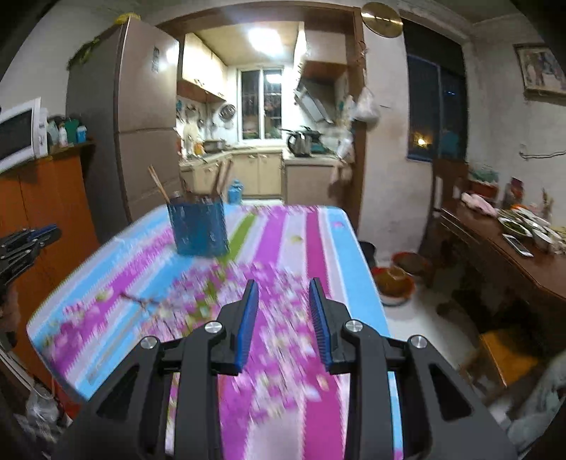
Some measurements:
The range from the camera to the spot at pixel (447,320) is 3.5 ft.
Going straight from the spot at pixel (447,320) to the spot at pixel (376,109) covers 5.0 ft.
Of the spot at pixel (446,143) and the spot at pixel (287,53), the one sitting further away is the spot at pixel (287,53).
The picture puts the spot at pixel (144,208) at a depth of 3.3 ft.
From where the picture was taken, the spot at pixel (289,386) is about 0.7 ft away.
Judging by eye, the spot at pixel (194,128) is 8.9 ft from the camera.
